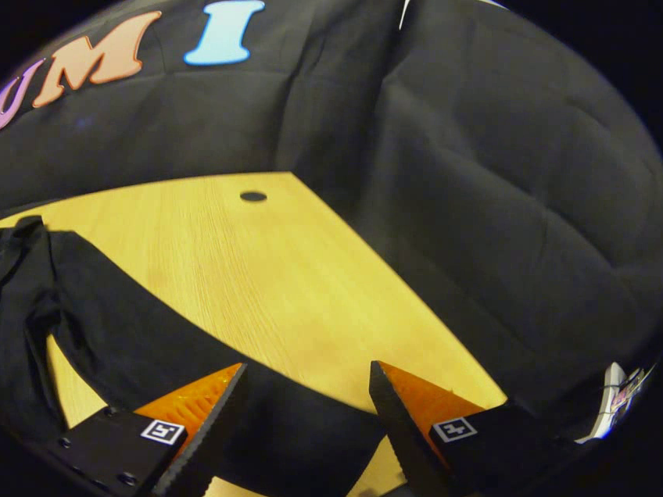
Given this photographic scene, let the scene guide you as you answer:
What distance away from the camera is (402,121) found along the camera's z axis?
26.28 inches

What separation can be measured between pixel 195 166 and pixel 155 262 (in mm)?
449

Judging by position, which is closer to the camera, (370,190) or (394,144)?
(394,144)

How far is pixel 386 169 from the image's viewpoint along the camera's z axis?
0.769 m

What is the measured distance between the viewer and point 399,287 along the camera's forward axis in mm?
345

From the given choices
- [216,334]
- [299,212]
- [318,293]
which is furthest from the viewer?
[299,212]

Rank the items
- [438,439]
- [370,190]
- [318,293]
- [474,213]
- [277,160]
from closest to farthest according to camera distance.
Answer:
[438,439] → [318,293] → [474,213] → [277,160] → [370,190]

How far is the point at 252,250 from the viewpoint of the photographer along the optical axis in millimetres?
349

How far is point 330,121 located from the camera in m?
0.682

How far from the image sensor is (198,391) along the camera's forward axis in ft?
0.306

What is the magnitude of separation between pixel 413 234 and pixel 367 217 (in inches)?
7.71

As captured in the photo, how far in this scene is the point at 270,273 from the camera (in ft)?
1.039

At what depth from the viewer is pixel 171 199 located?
43.9 centimetres

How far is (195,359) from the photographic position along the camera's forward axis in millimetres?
189

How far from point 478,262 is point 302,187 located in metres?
0.491

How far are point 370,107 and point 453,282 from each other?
25.33 inches

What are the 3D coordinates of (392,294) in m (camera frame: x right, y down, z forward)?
(0.082, 0.067, 0.328)

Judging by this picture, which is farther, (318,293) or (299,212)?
(299,212)

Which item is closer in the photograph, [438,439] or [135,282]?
[438,439]

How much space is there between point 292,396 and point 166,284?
0.666ft

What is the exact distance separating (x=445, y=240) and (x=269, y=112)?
61.5 cm

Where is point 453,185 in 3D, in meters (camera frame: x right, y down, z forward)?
(0.323, -0.196, 0.611)

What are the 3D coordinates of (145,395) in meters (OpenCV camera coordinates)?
(-0.157, 0.137, 0.140)
